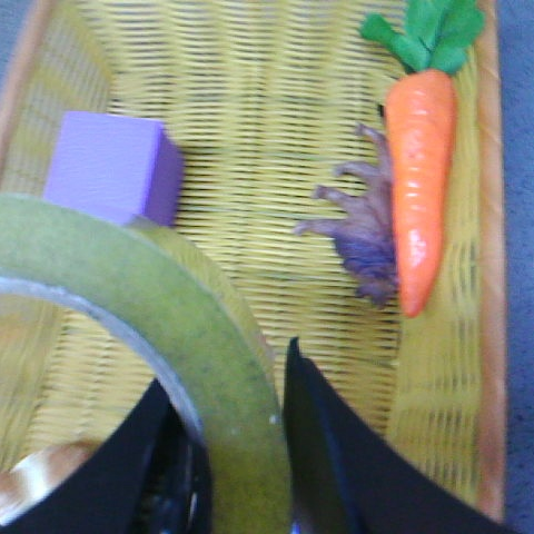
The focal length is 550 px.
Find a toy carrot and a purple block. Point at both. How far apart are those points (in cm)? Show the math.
Toy carrot: pixel (442, 28), depth ≈ 32.8 cm
Purple block: pixel (117, 166), depth ≈ 32.5 cm
Gap in the image plane ≈ 20.9 cm
Depth gap = 32.8 - 32.5 = 0.3 cm
Distance = √(gap in the image plane² + depth gap²) = √(20.9² + 0.3²) = 20.9 cm
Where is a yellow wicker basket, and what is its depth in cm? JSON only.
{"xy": [260, 88], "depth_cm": 40.2}
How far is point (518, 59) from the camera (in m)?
0.41
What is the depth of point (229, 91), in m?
0.40
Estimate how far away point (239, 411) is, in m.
0.09
